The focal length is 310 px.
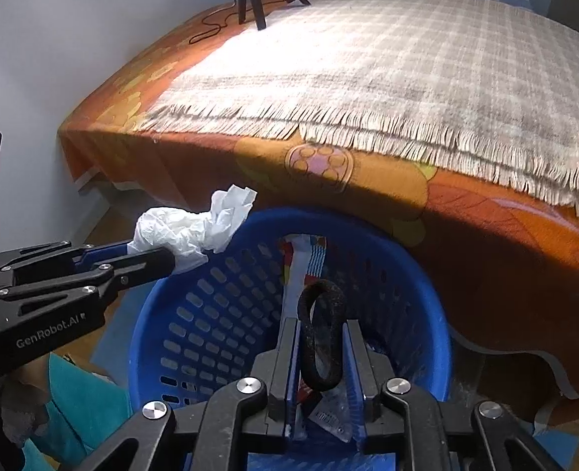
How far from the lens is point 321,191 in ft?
0.744

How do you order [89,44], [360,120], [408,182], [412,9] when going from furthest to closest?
[89,44], [412,9], [360,120], [408,182]

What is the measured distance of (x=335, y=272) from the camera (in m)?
0.308

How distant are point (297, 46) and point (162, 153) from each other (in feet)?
0.714

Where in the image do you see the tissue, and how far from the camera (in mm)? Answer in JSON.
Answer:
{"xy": [192, 232], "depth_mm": 185}

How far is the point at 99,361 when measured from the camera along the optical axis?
0.520 meters

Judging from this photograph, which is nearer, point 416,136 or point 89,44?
point 416,136

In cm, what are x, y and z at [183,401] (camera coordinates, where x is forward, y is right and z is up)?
(25.8, -10.7, -16.1)

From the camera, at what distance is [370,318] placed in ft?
1.177

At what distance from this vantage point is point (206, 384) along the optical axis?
310mm

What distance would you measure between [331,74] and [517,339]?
0.313 m

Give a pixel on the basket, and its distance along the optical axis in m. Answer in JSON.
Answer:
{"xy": [212, 314], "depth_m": 0.323}

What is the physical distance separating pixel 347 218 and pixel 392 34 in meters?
0.269

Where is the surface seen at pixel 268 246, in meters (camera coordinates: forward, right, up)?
(0.299, -0.020, -0.011)

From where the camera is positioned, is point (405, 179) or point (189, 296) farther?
point (189, 296)

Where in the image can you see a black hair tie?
[322, 339]

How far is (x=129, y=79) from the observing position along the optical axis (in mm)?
561

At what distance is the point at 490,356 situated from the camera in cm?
35.9

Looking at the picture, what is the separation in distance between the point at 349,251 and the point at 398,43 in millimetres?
257

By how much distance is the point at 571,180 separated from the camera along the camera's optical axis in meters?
0.147
